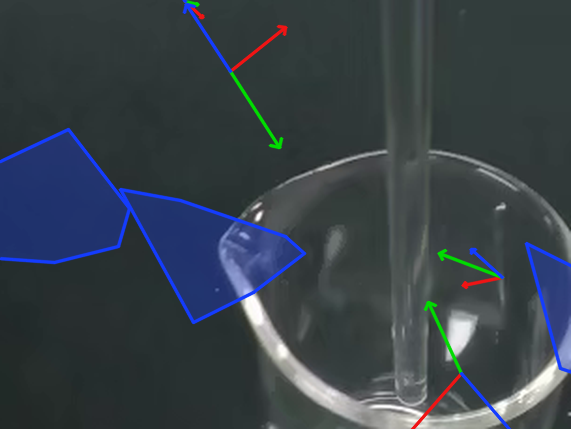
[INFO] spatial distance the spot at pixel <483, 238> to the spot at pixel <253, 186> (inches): 5.2
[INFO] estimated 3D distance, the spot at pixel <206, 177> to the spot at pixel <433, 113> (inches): 3.2
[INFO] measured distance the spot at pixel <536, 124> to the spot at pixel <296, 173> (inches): 3.2
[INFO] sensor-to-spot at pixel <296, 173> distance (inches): 14.7
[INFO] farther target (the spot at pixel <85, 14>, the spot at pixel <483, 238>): spot at pixel <85, 14>
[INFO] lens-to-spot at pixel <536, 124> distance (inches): 15.1
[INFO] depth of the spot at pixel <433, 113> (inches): 15.3
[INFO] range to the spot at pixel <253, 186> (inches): 14.6
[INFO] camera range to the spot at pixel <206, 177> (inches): 14.7
